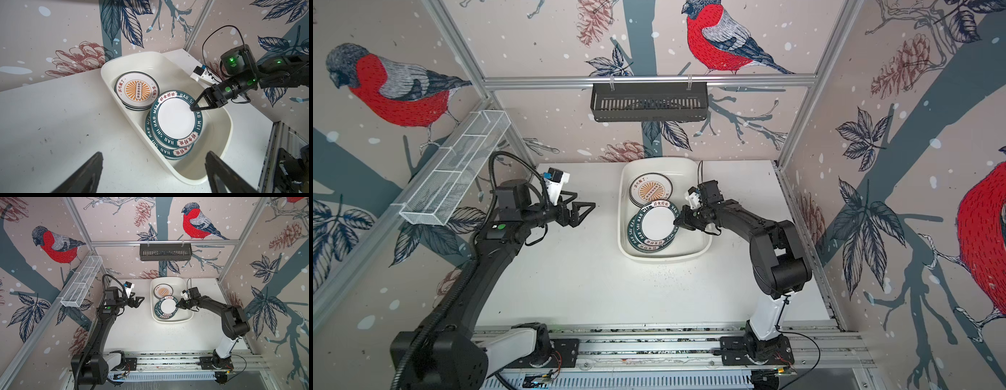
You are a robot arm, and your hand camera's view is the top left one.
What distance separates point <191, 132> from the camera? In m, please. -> 0.354 m.
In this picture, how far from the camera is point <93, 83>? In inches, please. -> It's roughly 17.5 in from the lens.
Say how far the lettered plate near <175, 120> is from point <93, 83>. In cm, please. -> roughly 35.3 cm
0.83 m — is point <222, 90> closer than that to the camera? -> Yes
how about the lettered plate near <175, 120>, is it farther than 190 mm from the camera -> Yes
